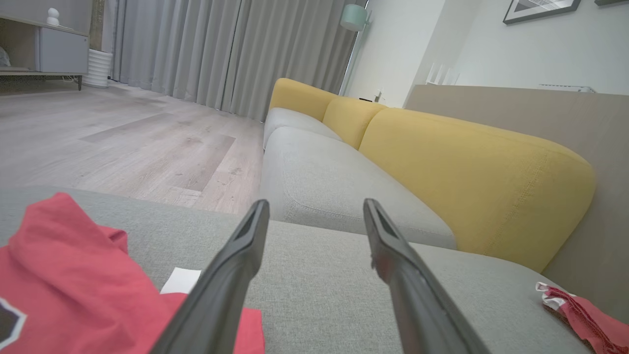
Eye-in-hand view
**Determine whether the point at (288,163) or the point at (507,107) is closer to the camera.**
the point at (288,163)

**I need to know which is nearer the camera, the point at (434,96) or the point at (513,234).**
the point at (513,234)

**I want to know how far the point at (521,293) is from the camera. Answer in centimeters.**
42.2 centimeters

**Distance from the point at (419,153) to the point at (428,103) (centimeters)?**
71.8 centimeters

